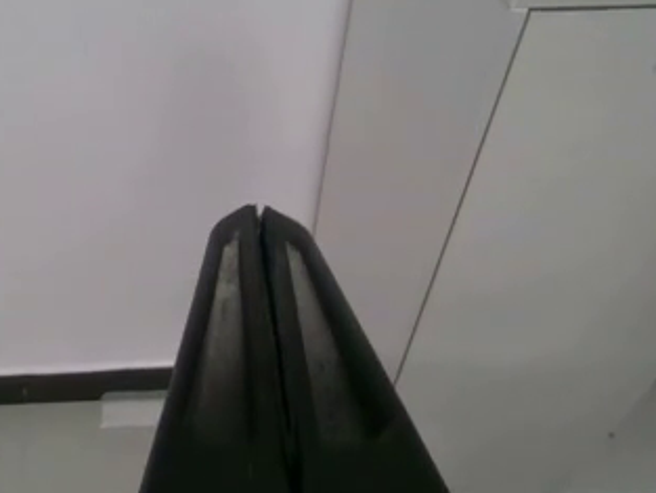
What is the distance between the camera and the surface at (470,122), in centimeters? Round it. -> 37
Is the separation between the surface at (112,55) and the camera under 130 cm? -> yes
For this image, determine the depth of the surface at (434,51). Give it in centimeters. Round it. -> 40
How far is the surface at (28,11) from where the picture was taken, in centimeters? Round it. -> 50
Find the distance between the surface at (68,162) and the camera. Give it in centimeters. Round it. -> 60
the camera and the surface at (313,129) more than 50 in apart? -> no
